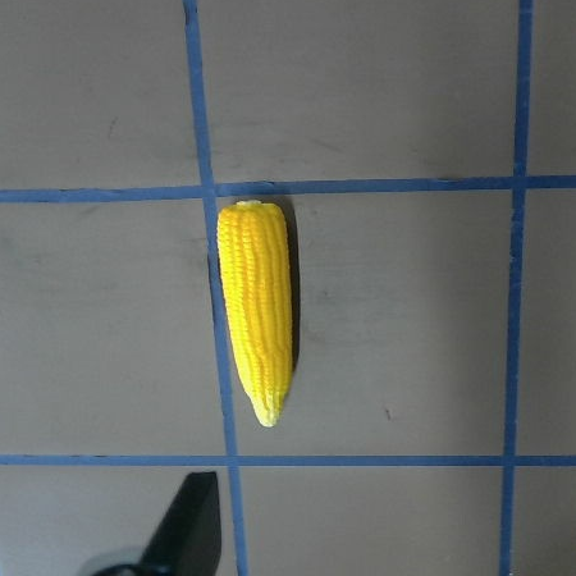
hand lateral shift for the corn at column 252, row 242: 0.08 m to the left
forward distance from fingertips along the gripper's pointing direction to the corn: 0.27 m
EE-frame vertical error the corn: 0.05 m up
